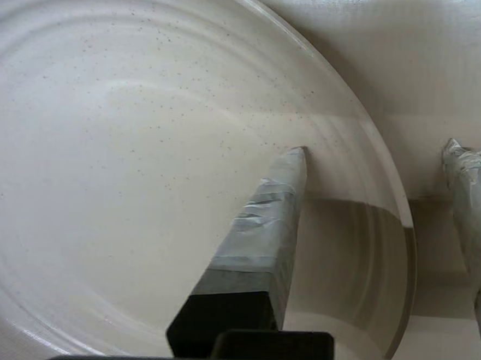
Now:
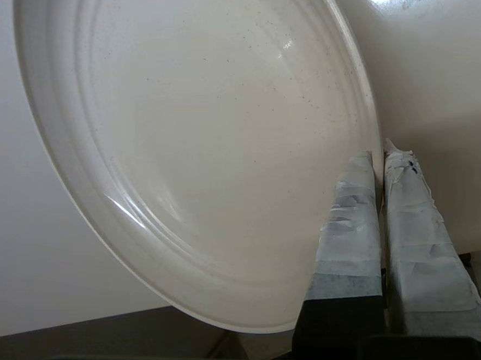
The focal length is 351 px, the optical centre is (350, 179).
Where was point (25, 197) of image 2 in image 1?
out of view
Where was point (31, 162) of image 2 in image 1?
out of view
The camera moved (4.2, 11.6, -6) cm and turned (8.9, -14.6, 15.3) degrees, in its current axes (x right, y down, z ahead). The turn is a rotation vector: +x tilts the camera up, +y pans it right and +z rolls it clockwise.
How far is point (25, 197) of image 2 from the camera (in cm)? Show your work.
Match in image 1: out of view, so can't triangulate
Estimated depth ≈ 25.3 cm
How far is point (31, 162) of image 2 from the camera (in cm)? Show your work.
Match in image 1: out of view, so can't triangulate
Estimated depth ≈ 24.2 cm
